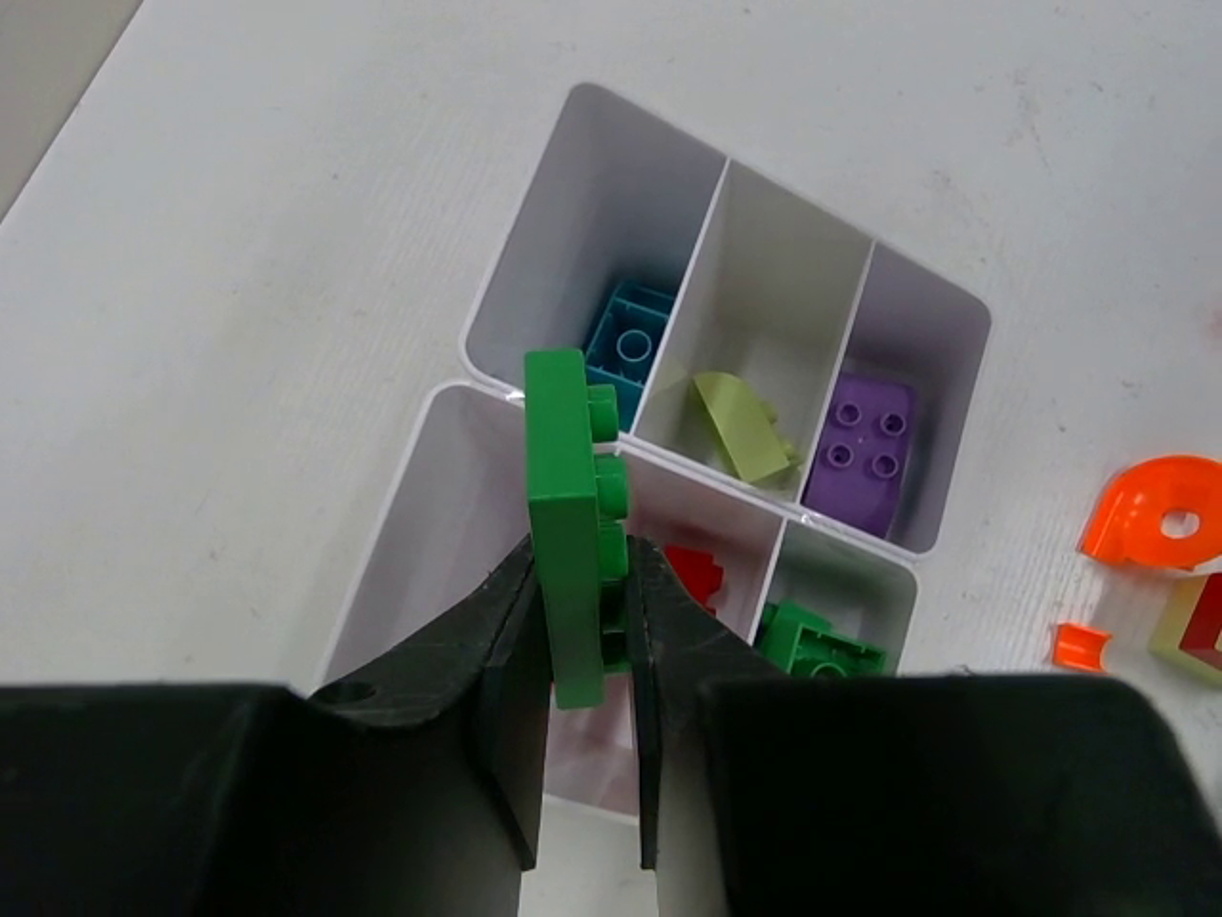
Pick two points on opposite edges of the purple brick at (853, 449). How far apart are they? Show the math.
Real size ~ 3.0 cm
Edges: (819, 439), (903, 464)
Apparent size = sqrt((903 - 819)**2 + (464 - 439)**2) = 88 px
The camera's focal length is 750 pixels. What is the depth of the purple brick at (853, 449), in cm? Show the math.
Depth = focal length * real size / apparent size = 750 * 3.0 / 88 = 25.6 cm
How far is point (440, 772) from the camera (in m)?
0.053
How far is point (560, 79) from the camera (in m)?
0.373
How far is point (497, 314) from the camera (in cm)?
20.8
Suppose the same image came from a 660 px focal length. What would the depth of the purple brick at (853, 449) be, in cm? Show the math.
Depth = focal length * real size / apparent size = 660 * 3.0 / 88 = 22.5 cm
